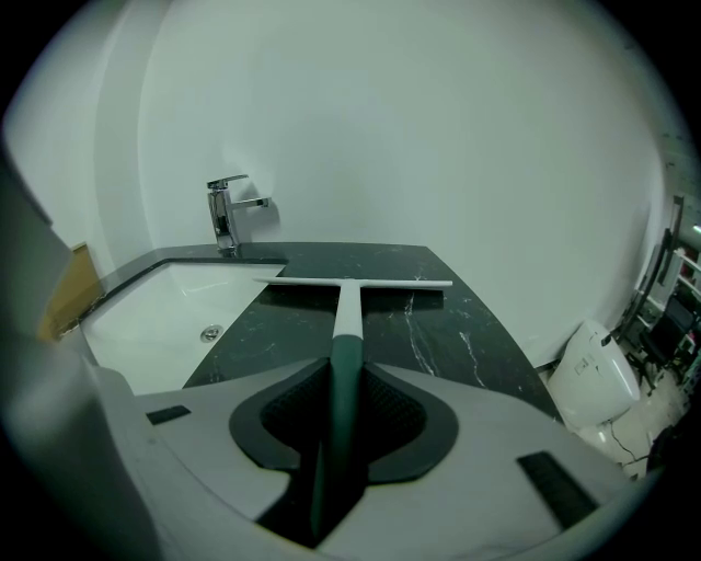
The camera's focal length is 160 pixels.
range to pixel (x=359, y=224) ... 38 centimetres
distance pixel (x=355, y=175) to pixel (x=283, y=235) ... 23 centimetres
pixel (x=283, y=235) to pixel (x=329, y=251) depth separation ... 8 centimetres
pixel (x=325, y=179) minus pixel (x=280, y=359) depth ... 22 centimetres
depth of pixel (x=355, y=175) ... 33 centimetres
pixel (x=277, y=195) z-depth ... 36 centimetres
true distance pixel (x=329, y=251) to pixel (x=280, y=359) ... 24 centimetres
